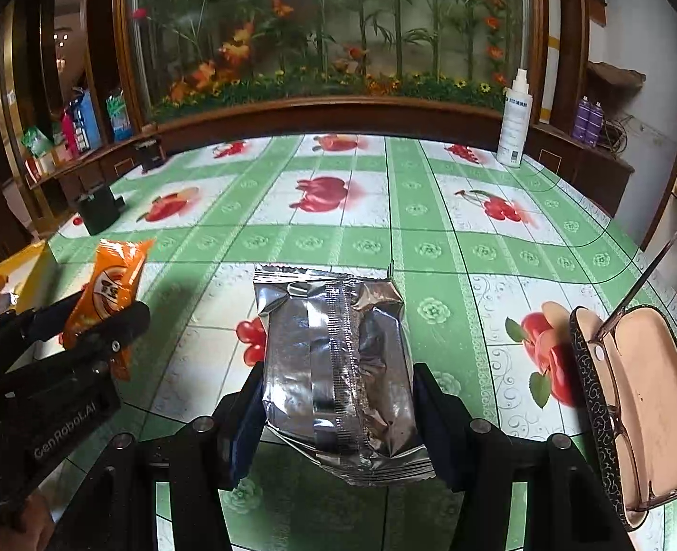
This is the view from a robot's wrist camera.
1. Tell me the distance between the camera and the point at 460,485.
It's 58 millimetres away.
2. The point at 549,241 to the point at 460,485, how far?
~291 millimetres
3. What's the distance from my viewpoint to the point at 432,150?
The depth is 432 millimetres.
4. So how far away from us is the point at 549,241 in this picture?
Approximately 253 millimetres.
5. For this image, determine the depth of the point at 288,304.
I'd estimate 118 millimetres.
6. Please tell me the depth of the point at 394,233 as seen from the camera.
The depth is 260 millimetres.
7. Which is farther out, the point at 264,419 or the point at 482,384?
Looks like the point at 482,384.
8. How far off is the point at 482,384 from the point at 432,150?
About 398 millimetres, straight-line.
